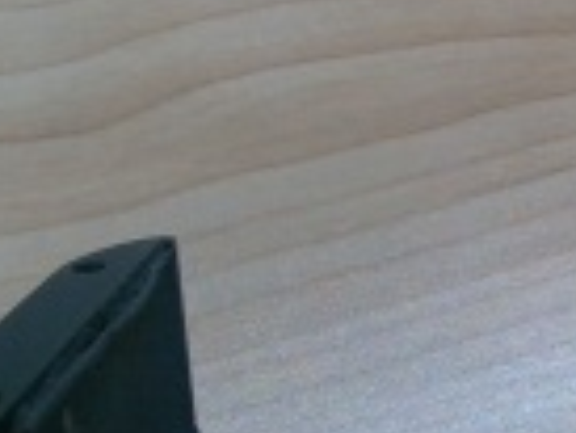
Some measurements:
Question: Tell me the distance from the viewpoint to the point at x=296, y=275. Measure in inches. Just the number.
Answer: 5.5

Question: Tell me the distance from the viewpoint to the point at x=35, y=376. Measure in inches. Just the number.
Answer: 3.0

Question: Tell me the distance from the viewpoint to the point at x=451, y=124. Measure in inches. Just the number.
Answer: 6.2

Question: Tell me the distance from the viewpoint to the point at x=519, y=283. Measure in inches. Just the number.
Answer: 5.5

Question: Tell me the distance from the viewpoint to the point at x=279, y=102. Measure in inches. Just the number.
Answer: 6.2

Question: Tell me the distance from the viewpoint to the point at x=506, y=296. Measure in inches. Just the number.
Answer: 5.5

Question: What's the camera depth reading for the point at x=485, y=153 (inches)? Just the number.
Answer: 6.1

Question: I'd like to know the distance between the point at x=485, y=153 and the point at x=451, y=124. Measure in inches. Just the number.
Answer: 0.3

